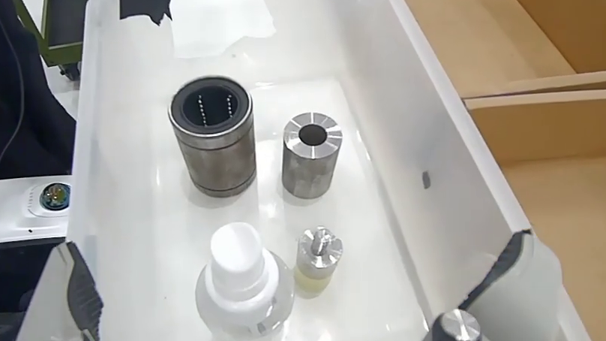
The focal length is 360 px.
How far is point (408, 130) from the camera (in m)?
0.226
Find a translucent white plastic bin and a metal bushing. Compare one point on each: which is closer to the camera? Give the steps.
Translucent white plastic bin: at (325, 34), depth ≈ 28.1 cm
Metal bushing: at (205, 144), depth ≈ 20.9 cm
Depths: 20.9 < 28.1
Closer to the camera: metal bushing
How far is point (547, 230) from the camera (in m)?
0.249
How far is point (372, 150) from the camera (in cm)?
28.1
